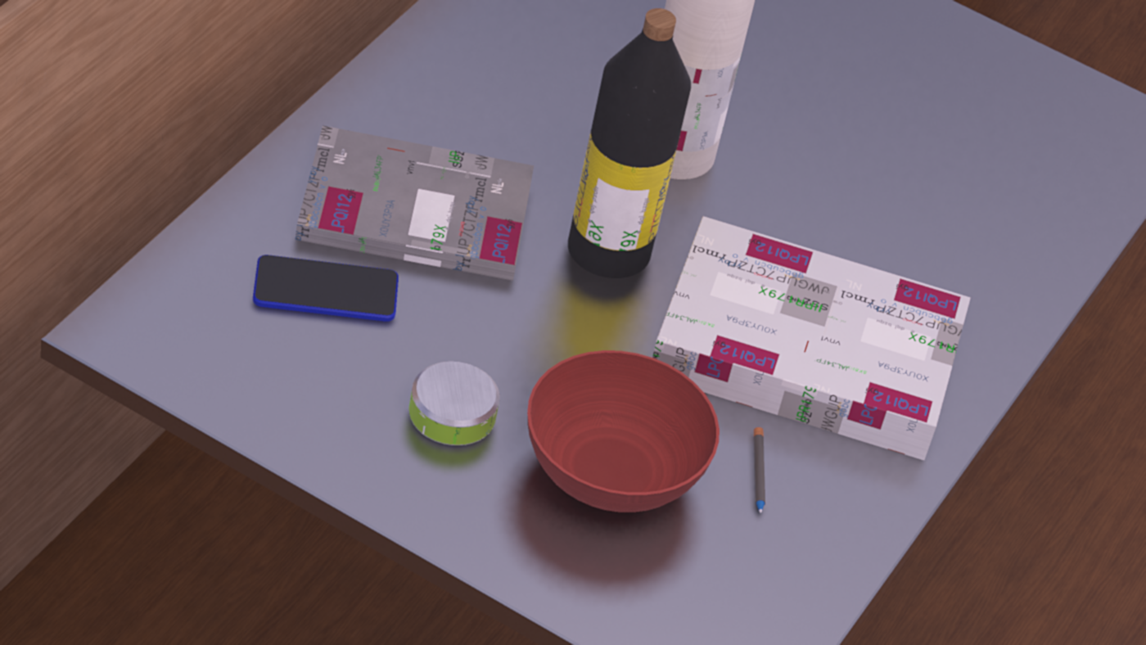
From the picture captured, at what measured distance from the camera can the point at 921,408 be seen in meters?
2.957

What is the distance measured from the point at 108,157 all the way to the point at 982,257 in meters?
0.931

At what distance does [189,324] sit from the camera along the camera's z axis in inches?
116.40

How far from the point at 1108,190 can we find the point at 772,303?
1.614 feet

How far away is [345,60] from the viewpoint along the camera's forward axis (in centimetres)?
363.8

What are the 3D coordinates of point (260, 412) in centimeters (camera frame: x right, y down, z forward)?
(-29.9, 8.7, 289.0)

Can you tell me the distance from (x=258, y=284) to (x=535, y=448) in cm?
36.0

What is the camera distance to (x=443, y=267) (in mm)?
3065

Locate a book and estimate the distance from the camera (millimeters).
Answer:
(415, 203), 3094 millimeters

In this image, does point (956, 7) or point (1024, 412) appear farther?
point (1024, 412)

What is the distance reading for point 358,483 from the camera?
2.847 metres

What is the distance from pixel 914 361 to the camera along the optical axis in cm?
300.1

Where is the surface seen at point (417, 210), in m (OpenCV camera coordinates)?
(-0.159, -0.114, 3.087)

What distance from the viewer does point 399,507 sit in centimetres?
283.3

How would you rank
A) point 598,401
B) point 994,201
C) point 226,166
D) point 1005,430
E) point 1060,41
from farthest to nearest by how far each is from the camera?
point 1060,41 > point 1005,430 > point 226,166 > point 994,201 > point 598,401

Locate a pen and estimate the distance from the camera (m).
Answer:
[759,468], 2.925 m

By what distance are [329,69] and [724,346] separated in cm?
83.8

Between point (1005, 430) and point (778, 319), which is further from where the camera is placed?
point (1005, 430)

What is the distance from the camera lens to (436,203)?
3.099 m
